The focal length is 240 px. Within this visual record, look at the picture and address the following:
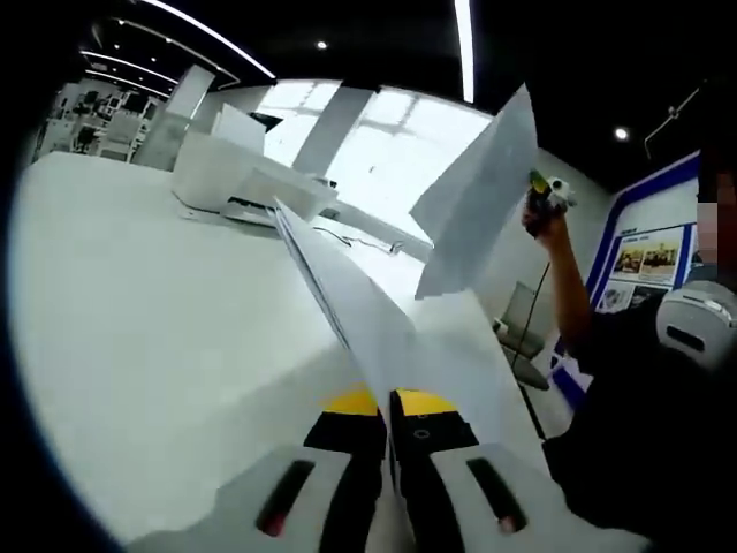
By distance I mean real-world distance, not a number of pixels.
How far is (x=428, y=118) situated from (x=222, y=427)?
3170 millimetres

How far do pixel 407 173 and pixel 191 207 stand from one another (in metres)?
2.535

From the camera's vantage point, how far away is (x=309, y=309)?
0.256m

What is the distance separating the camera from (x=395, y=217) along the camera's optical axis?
2645mm

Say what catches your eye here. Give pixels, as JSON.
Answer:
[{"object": "paper sheet", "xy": [347, 293]}, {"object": "raised sheet", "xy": [478, 196]}]

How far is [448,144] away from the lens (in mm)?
2431

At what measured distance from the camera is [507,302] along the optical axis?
2270 mm

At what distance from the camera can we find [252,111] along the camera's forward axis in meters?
3.276

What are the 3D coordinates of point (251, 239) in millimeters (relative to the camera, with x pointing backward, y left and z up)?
(-382, 238, 64)

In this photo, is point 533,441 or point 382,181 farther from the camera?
point 382,181

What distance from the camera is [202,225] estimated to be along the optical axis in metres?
0.309

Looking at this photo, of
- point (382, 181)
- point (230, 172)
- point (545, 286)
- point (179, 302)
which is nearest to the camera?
point (179, 302)

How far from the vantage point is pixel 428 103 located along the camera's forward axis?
2.457 meters

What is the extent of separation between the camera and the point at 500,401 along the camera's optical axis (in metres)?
0.239

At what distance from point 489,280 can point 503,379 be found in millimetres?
2213

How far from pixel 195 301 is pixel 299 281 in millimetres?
170

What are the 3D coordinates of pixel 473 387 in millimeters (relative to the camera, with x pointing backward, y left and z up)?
(-252, -104, -133)

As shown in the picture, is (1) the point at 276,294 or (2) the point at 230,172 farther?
(2) the point at 230,172
